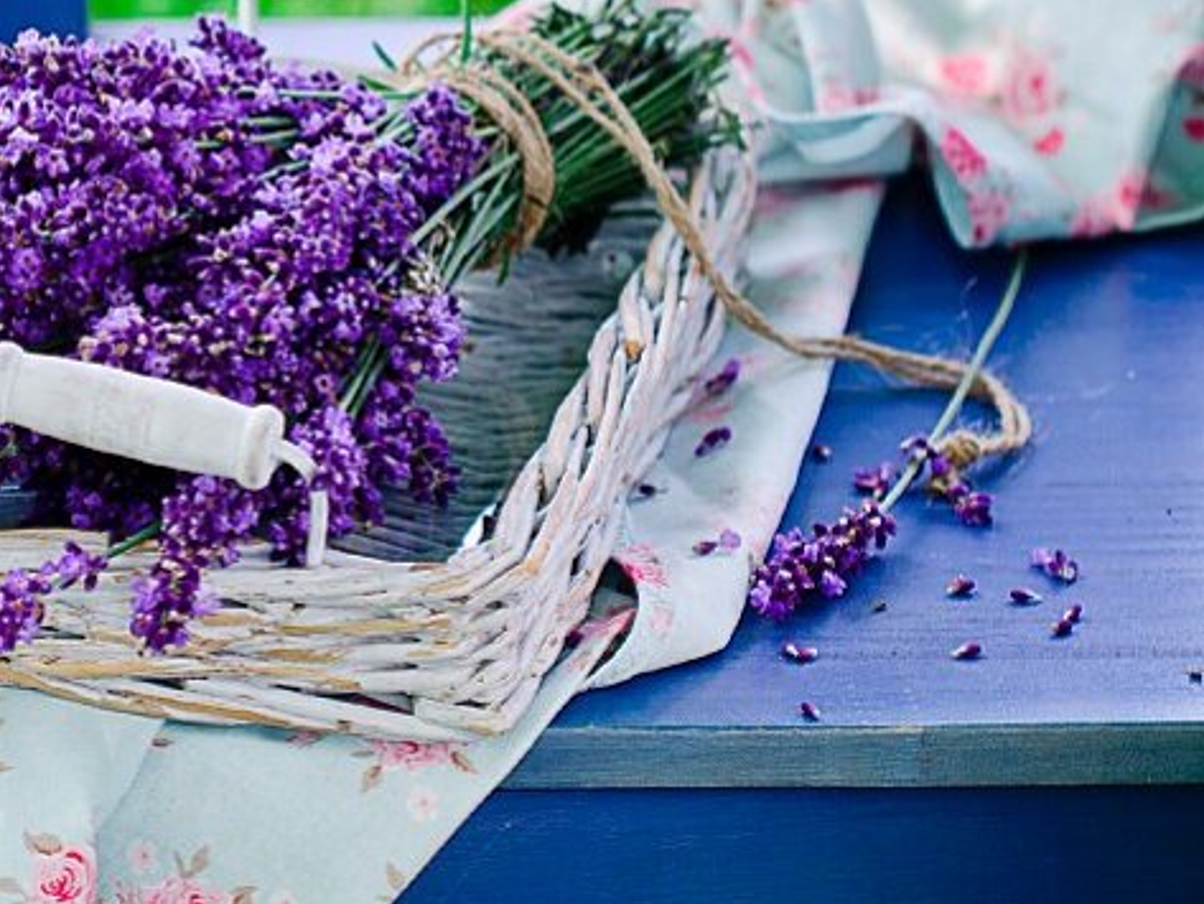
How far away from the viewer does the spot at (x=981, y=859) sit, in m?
Roughly 1.327m from the viewpoint.

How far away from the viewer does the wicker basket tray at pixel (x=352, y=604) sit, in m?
Roughly 1.277m from the viewpoint.

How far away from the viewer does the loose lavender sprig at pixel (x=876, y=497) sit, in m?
Roughly 1.465m from the viewpoint.

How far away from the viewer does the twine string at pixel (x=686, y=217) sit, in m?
Roughly 1.515m from the viewpoint.

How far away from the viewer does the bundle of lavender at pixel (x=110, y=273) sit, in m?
Roughly 1.332m from the viewpoint.

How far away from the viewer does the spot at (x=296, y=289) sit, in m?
Roughly 1.325m from the viewpoint.

